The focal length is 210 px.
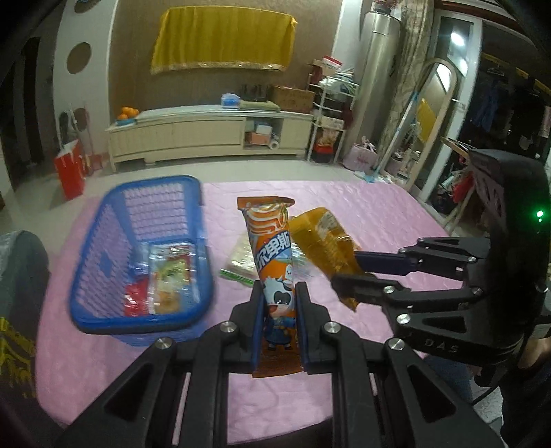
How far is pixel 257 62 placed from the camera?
4.188ft

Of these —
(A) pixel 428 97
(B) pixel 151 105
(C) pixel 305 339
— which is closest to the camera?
(C) pixel 305 339

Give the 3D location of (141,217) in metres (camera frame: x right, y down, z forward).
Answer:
(-0.245, -0.023, 0.318)

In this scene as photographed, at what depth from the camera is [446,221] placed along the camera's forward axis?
2.548 ft

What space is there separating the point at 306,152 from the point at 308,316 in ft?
5.987

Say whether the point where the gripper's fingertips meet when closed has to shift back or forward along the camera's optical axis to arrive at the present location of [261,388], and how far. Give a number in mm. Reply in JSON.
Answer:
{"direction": "forward", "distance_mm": 79}

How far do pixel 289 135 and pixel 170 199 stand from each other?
1.471 m

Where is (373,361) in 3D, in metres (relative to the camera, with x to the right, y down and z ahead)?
(0.034, 0.047, 0.060)

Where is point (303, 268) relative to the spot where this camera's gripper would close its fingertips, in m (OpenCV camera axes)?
(0.044, 0.032, 0.239)

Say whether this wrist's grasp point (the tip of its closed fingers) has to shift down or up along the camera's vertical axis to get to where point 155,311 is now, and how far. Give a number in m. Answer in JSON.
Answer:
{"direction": "down", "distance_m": 0.075}

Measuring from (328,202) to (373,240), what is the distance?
15.9 cm

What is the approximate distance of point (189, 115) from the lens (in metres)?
1.202

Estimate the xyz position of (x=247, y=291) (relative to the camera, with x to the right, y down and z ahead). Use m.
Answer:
(-0.050, 0.095, 0.320)

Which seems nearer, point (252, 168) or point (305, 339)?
point (305, 339)

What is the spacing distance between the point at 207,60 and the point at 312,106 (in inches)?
37.14

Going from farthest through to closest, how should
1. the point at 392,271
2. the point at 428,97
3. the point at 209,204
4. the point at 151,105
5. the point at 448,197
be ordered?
the point at 428,97 > the point at 448,197 > the point at 151,105 > the point at 209,204 > the point at 392,271

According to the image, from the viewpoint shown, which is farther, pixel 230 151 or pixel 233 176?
pixel 230 151

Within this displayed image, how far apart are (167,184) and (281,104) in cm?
146.9

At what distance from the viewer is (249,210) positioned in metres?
0.113

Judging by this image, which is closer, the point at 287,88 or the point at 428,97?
the point at 287,88

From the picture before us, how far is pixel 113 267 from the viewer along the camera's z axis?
23.9 cm

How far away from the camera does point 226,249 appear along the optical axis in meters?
0.375

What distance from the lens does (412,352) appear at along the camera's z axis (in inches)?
2.23

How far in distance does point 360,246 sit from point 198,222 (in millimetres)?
345

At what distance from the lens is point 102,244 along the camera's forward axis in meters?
0.218

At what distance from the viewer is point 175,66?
1.074 meters

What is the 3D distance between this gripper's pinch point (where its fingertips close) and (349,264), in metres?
0.058
